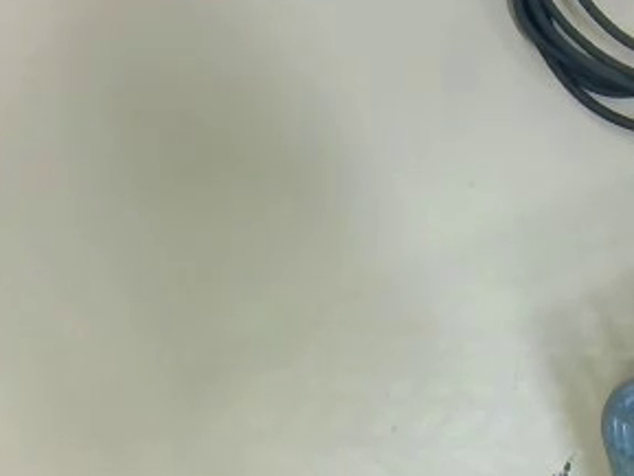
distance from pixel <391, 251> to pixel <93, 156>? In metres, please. 0.122 m or so.
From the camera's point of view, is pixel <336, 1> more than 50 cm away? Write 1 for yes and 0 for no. 0
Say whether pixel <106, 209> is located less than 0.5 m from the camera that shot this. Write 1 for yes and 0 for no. 1
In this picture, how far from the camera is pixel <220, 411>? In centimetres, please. Looks like 30.1 cm.
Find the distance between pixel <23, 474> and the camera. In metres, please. Maybe 0.300 m.
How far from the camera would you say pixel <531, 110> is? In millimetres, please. I'd estimate 304 mm.
